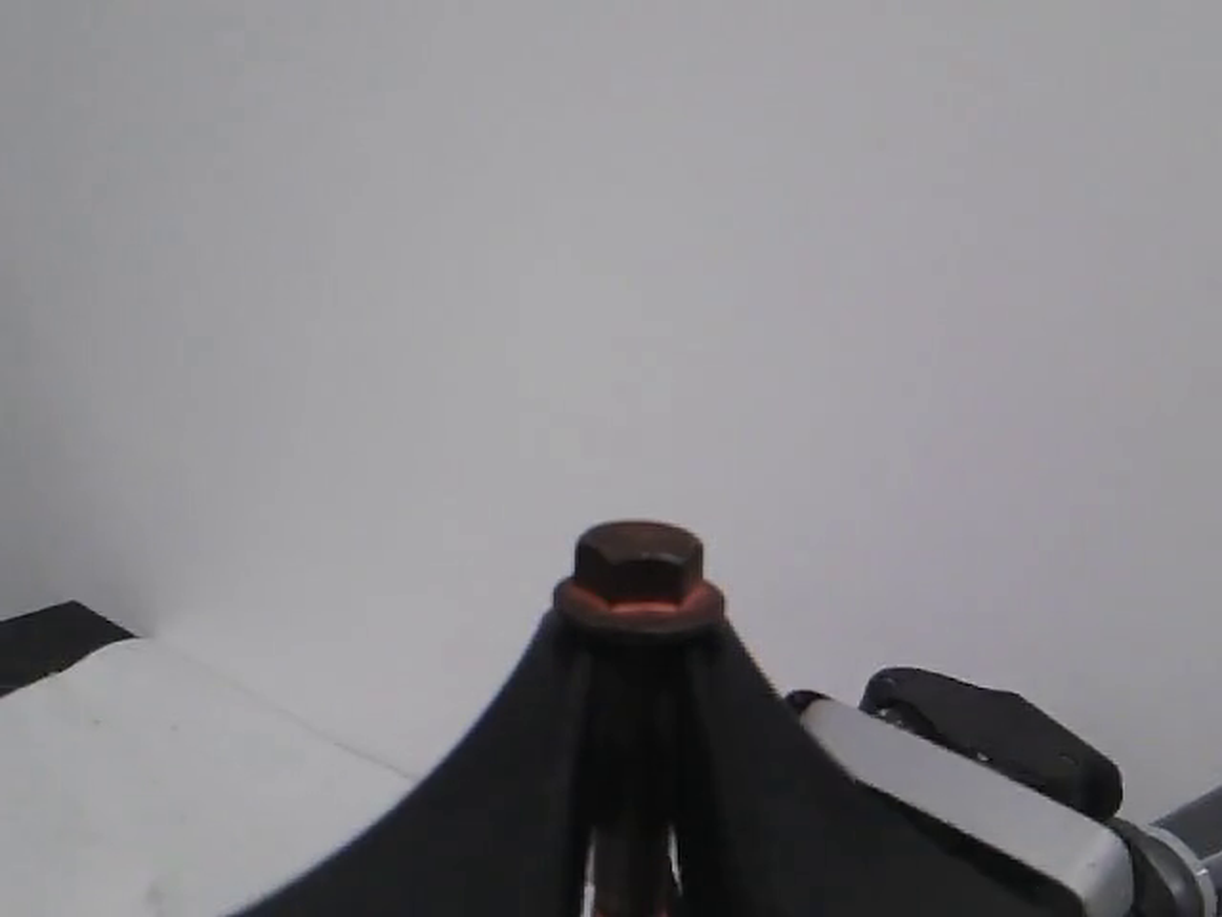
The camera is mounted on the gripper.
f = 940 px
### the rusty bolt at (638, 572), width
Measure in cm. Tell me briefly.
In reality, the rusty bolt at (638, 572) is 1.5 cm wide.

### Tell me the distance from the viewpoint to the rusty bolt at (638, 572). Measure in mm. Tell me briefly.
The z-distance from the camera to the rusty bolt at (638, 572) is 104 mm.

